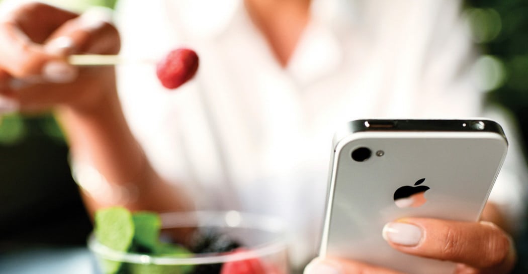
the raspberry at (177,67), width
Answer in m.
Approximately 0.02 m.

Estimate the distance between the camera and the raspberry at (177,67). Answer in m.
Approximately 0.32 m.

Please estimate how far the phone top edge at (419,126) lies from the wooden skewer at (104,60). Answer in m.
Approximately 0.15 m.

